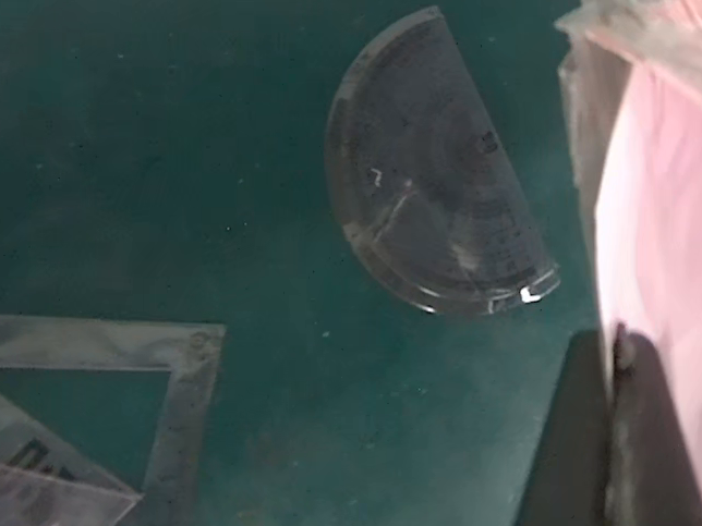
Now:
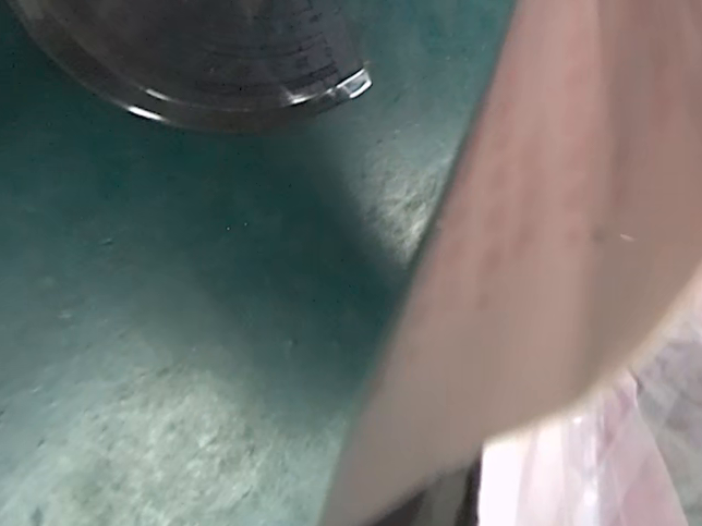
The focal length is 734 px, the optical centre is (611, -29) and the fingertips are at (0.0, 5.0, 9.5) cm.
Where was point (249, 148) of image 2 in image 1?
[480, 330]
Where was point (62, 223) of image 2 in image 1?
[368, 380]
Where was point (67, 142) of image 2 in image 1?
[371, 323]
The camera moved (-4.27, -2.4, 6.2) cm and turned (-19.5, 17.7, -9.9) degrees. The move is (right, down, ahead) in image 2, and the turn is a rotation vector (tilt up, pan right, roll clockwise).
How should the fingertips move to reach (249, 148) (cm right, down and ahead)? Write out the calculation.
In image 1: (480, 330)
Lens distortion: small, but non-square pixels can throw off triangulation
Depth by eye ~ 15.7 cm
Right of the camera ~ -7.8 cm
Down from the camera ~ 3.6 cm
Offset = (right, down, depth) - fingertips = (-7.8, 3.6, 15.7) - (0.0, 5.0, 9.5) = (-7.8, -1.4, 6.2) cm
Between the fingers? no
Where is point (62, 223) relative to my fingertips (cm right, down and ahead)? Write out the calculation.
In image 1: (368, 380)
Lens distortion: small, but non-square pixels can throw off triangulation
Depth by eye ~ 13.4 cm
Right of the camera ~ -10.0 cm
Down from the camera ~ 4.3 cm
Offset = (right, down, depth) - fingertips = (-10.0, 4.3, 13.4) - (0.0, 5.0, 9.5) = (-10.0, -0.7, 3.9) cm
Between the fingers? no
